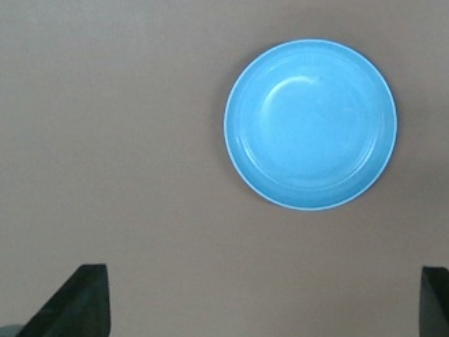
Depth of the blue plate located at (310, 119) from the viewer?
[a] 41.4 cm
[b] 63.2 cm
[b]
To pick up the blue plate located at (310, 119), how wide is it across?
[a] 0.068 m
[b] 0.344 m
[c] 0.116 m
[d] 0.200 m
[d]
